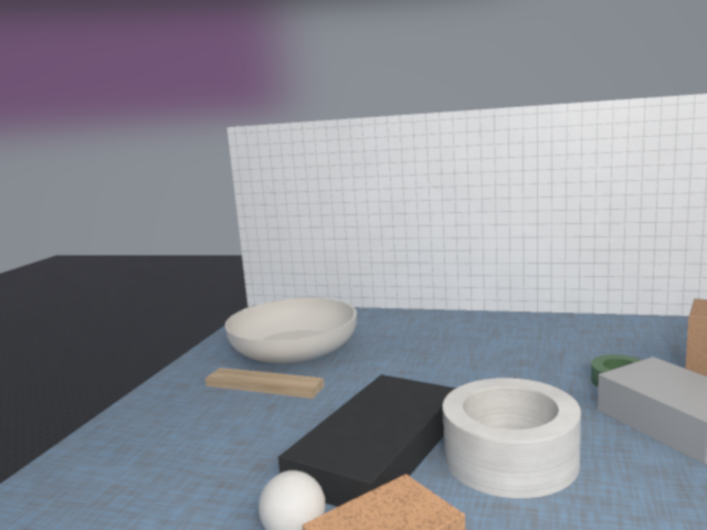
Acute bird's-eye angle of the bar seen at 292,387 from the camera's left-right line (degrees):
22
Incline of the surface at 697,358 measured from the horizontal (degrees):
90
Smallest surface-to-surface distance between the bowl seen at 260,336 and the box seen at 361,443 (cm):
10.9
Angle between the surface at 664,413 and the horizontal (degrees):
90
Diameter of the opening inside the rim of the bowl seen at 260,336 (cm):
16.0
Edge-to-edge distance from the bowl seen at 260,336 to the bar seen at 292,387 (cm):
1.8
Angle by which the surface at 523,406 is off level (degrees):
90
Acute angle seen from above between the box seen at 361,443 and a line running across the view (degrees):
59
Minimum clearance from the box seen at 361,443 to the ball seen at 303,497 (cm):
1.5
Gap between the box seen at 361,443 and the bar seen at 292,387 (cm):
7.1
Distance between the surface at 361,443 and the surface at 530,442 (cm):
13.2
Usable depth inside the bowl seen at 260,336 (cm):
3.8
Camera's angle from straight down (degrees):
76
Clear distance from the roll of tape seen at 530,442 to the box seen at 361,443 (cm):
1.0
